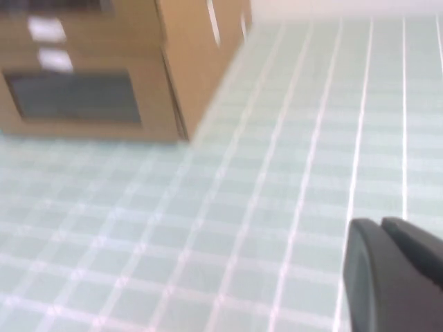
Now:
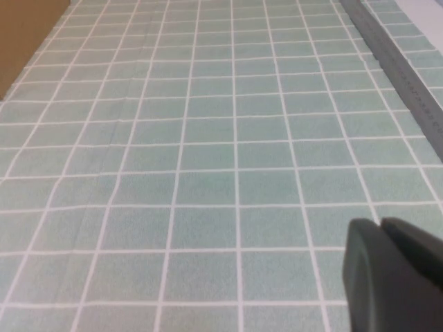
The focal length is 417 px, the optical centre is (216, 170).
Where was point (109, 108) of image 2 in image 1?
[280, 168]
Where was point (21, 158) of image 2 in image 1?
[209, 212]
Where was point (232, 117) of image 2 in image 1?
[401, 194]
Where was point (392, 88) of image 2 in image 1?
out of view
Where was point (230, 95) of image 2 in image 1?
[400, 167]
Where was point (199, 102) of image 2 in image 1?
[367, 172]
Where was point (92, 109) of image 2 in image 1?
[266, 167]
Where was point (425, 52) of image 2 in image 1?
out of view
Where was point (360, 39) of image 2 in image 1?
out of view
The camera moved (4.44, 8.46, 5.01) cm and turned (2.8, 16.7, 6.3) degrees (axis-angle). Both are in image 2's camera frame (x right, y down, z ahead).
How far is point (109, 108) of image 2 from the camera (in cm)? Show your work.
Match in image 1: (280, 168)
Lens distortion: small
Without the rotation = (280, 168) rotated by (-2.8, -16.7, -6.3) degrees = (158, 188)
Shift in y = 188 − 108 = 80 px
Pixels from centre = 188 − 170 = 18 px
Depth = (focal length × move down − pixels from centre × move ahead) / shift = (417 × 8.46 − 18 × 5.01) / 80 = (3527.82 − 90.18) / 80 = 3437.64 / 80 = 43.0 cm
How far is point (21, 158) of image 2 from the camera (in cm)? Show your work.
Match in image 1: (209, 212)
Lens distortion: small
Without the rotation = (209, 212) rotated by (-2.8, -16.7, -6.3) degrees = (89, 243)
Shift in y = 243 − 158 = 85 px
Pixels from centre = 243 − 170 = 73 px
Depth = (focal length × move down − pixels from centre × move ahead) / shift = (417 × 8.46 − 73 × 5.01) / 85 = (3527.82 − 365.73) / 85 = 3162.09 / 85 = 37.2 cm
